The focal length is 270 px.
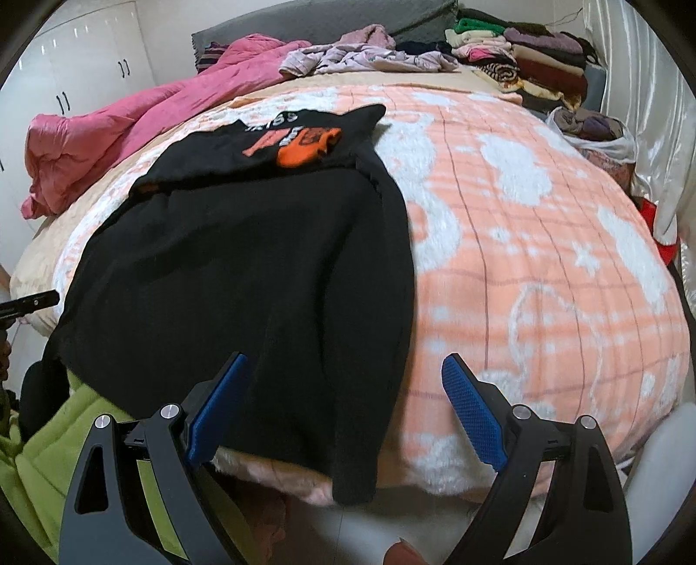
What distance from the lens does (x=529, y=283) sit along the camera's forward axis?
150mm

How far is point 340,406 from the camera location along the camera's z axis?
0.13 m

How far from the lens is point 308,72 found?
32.81 inches

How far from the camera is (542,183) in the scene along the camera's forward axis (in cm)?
22.4

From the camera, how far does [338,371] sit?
13.8cm

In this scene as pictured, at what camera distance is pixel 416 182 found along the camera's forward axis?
8.78 inches

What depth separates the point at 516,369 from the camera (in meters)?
0.13

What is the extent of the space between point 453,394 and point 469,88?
83.1 centimetres

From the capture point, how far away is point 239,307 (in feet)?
0.54

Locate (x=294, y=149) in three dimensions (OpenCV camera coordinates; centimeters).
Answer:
(-5.8, -15.1, 26.5)

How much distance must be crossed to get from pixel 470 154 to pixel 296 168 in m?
0.20

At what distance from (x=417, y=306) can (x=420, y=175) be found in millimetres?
139

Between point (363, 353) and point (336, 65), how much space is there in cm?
112.3

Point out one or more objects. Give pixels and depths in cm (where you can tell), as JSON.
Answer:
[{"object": "black shirt", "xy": [244, 260], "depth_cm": 18.5}, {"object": "headboard", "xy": [330, 21]}, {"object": "pink duvet", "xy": [130, 126]}, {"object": "peach-and-white blanket", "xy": [543, 243], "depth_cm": 17.2}]

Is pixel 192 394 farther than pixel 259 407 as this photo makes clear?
No

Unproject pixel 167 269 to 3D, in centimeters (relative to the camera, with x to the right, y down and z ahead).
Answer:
(-15.5, -1.4, 19.4)

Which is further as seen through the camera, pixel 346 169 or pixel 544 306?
pixel 346 169
